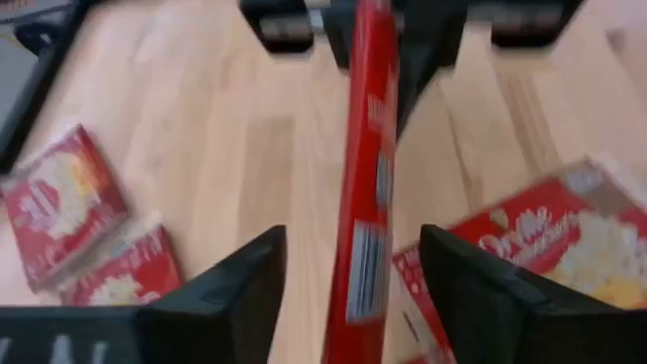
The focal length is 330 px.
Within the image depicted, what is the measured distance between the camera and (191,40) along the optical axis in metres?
0.409

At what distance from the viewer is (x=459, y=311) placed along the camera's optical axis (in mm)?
82

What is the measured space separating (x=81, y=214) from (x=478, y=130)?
36.3 cm

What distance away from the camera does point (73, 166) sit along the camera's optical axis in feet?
1.104

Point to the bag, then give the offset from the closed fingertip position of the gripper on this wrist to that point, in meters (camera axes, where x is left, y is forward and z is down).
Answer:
(365, 173), offset (-0.001, -0.015, -0.022)

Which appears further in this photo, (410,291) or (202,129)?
(202,129)

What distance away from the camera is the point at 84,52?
454 millimetres

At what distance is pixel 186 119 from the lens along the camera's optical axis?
349 millimetres

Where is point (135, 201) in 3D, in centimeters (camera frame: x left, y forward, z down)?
(18.4, 31.5, 1.6)

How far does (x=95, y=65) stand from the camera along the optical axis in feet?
1.427

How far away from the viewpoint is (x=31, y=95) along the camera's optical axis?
0.415 metres

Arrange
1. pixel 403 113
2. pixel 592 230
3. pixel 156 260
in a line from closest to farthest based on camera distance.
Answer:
pixel 403 113 < pixel 592 230 < pixel 156 260

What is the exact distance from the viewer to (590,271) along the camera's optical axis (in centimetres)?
18.7

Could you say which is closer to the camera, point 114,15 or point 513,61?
point 513,61

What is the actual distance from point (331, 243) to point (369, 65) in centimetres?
16.6

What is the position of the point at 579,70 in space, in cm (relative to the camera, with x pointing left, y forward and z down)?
(-21.0, 26.8, -9.5)

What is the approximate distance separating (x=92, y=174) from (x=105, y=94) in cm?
13.3

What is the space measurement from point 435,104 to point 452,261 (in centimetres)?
22.8
